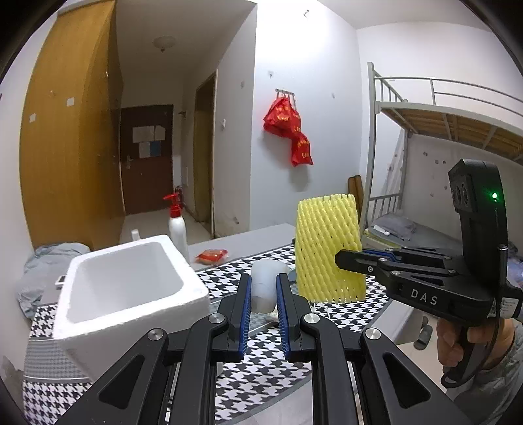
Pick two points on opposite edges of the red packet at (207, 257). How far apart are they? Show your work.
True size ≈ 8.5 cm
Endpoints: (194, 257), (225, 257)
Apparent size = 225 - 194 = 31 px
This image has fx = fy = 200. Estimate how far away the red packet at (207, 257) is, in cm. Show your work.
Distance = focal length × true size / apparent size = 200 × 8.5 / 31 = 54.8 cm
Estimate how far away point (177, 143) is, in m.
3.358
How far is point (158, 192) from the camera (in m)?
3.444
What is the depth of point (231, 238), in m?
0.683
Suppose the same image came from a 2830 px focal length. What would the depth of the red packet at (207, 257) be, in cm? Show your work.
Distance = focal length × true size / apparent size = 2830 × 8.5 / 31 = 776.0 cm
